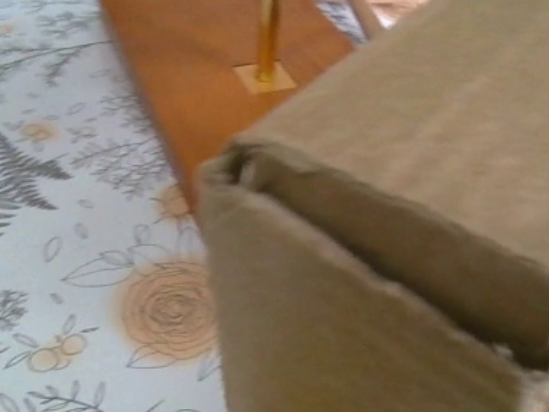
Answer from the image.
For this image, is the surface at <7, 263> less than 38 centimeters away from the camera? Answer: yes
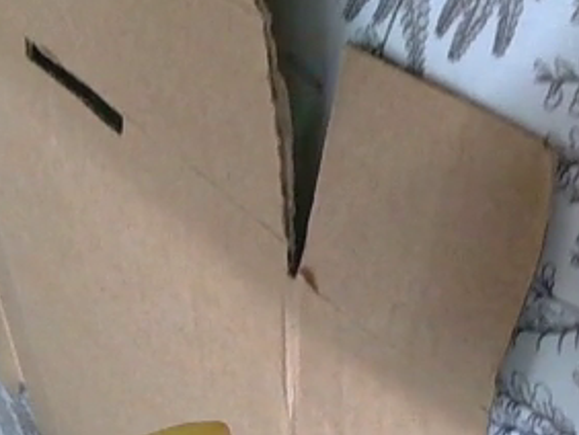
For this image, is the surface at <553, 181> less than 12 centimeters away from the camera? Answer: yes
